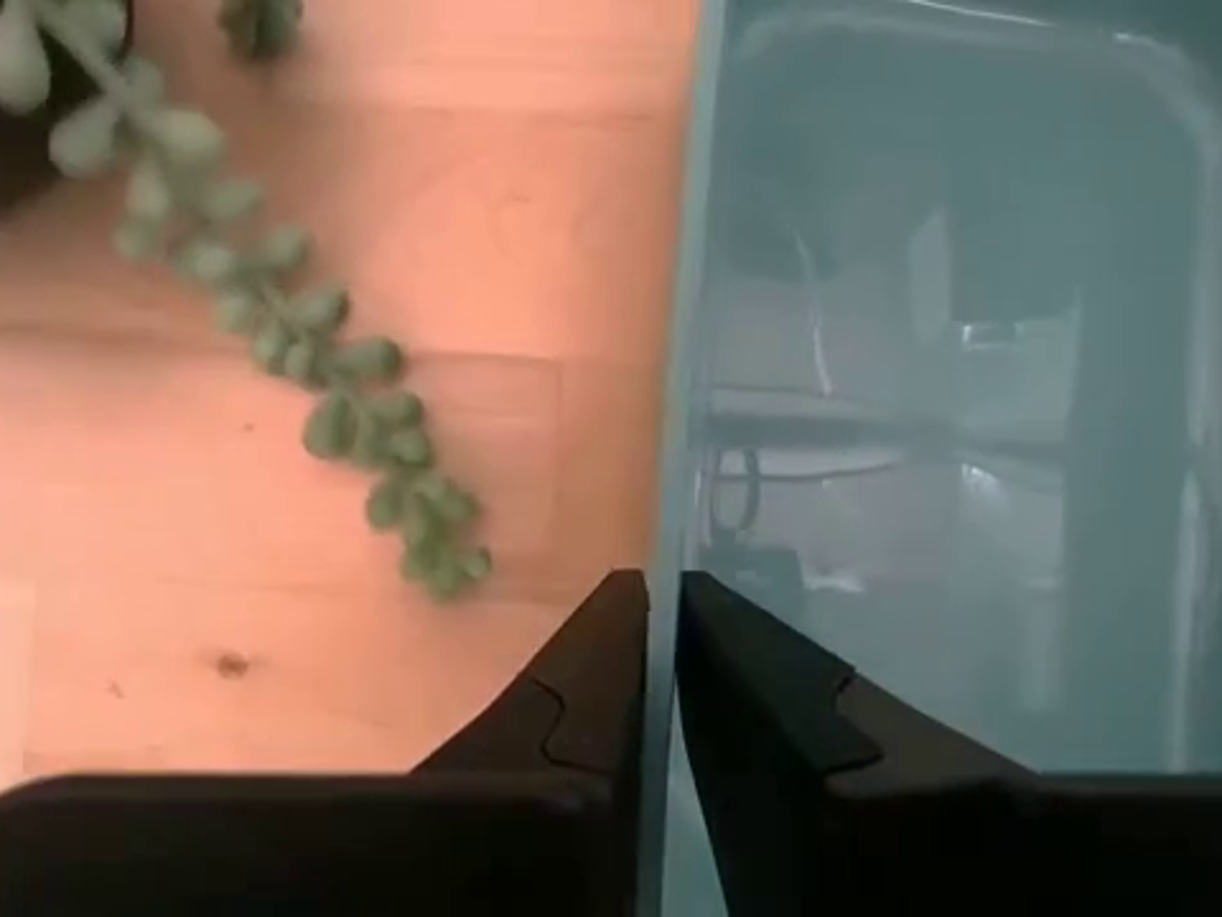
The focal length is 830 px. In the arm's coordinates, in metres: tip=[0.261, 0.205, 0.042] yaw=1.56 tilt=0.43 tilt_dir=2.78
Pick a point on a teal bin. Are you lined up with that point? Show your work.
Teal bin: at (1027, 431)
Going straight down, the gripper lands at: (596, 580)
Error right in the image ≈ 0.088 m
Error up in the image ≈ 0.028 m
Image right, in the arm's axes = (cos(yaw), sin(yaw)) = (cos(1.56), sin(1.56)) = (0.011, 1.000)
Image up, in the arm's axes = (-sin(yaw), cos(yaw)) = (-1.000, 0.011)
Move = error right × image right + error up × image up = 0.088 × (0.011, 1.000) + 0.028 × (-1.000, 0.011) = (-0.027, 0.088) m
Target = tip + move = (0.261, 0.205) + (-0.027, 0.088) = (0.234, 0.293) m
Distance to move = √((-0.027)² + 0.088²) = 0.092 m
Lined up (within 0.02 m)? 0.092 ≥ 0.02, so no
